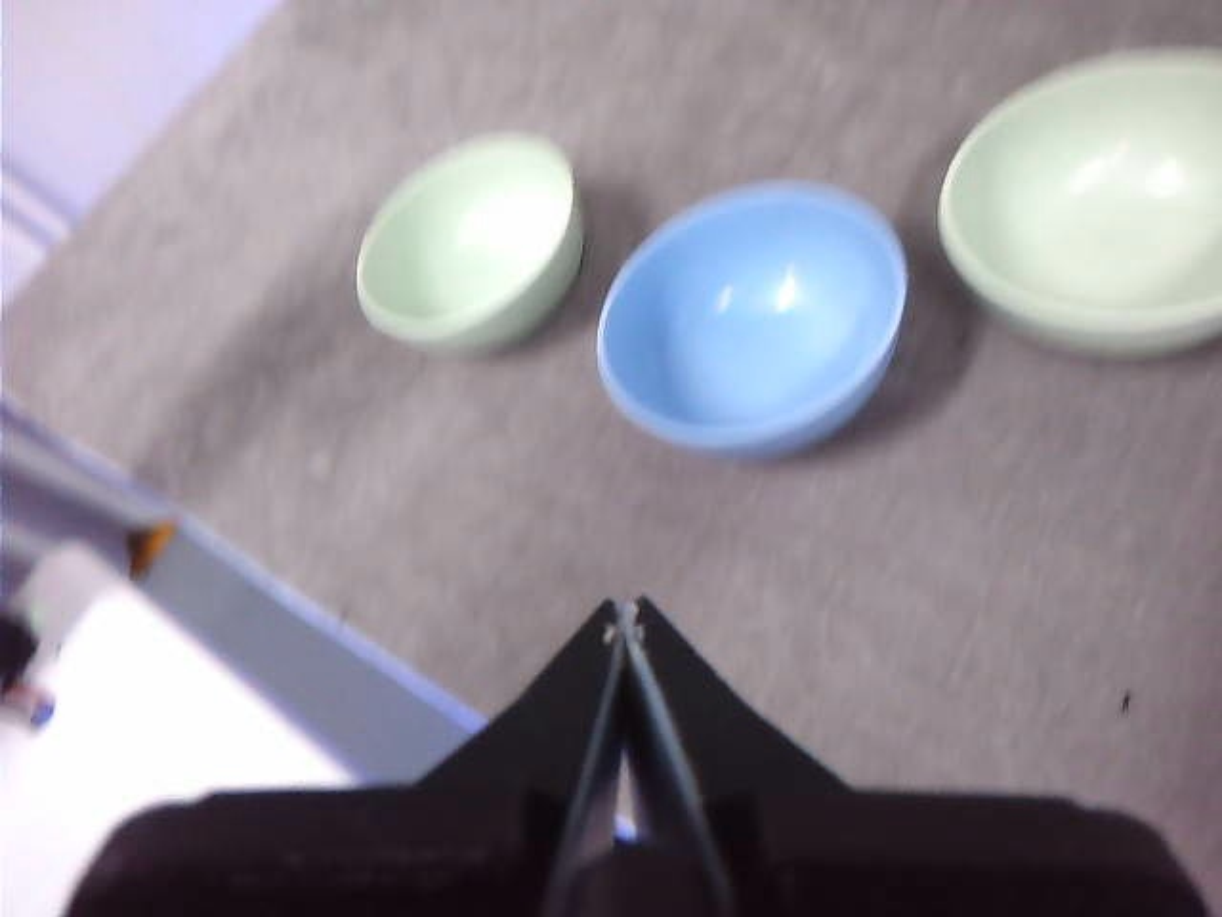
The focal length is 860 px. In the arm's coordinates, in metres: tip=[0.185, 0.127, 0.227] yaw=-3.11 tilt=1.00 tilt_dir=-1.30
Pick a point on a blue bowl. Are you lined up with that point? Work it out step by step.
Blue bowl: pixel (755, 316)
Spot straight below the gripper: (831, 856)
Offset right in the image ~ -0.005 m
Offset up in the image ~ 0.247 m
Image right, in the arm's axes = (cos(yaw), sin(yaw)) = (cos(-3.11), sin(-3.11)) = (-1.000, -0.032)
Image up, in the arm's axes = (-sin(yaw), cos(yaw)) = (0.032, -1.000)
Move = offset right * image right + offset up * image up = -0.005 * (-1.000, -0.032) + 0.247 * (0.032, -1.000) = (0.013, -0.247) m
New position = tip + move = (0.185, 0.127) + (0.013, -0.247) = (0.198, -0.120) m
Distance to move = sqrt(0.013**2 + (-0.247)**2) = 0.247 m
Lined up (within 0.02 m)? 0.247 >= 0.02, so no
